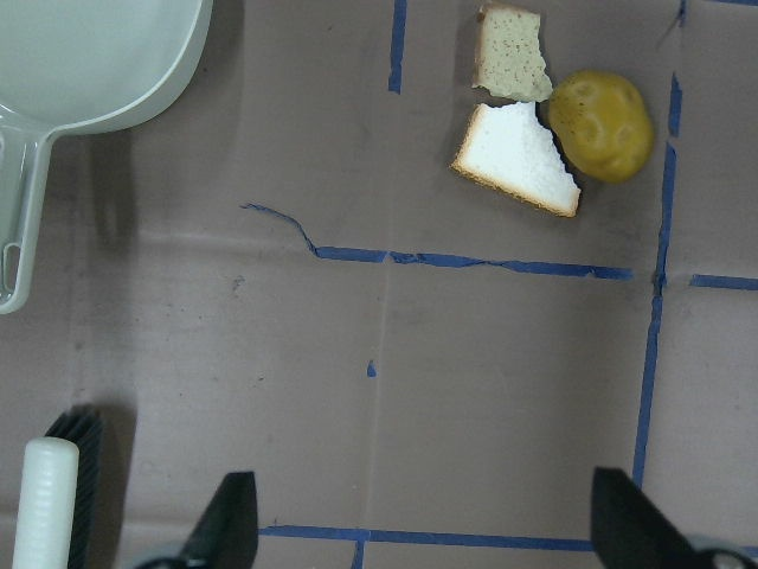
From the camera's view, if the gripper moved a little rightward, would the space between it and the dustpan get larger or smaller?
larger
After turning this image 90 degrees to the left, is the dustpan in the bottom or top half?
bottom
